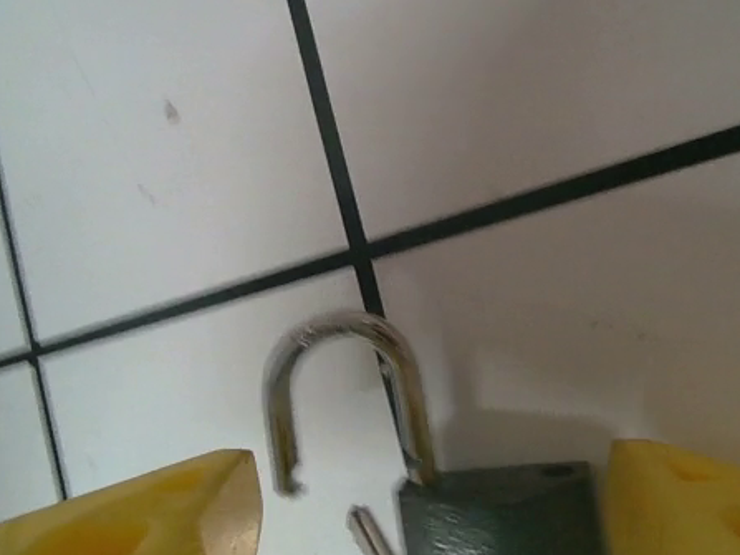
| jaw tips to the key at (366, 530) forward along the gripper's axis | 0.018 m |
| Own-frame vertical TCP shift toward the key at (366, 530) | Down |
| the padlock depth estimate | 0.098 m |
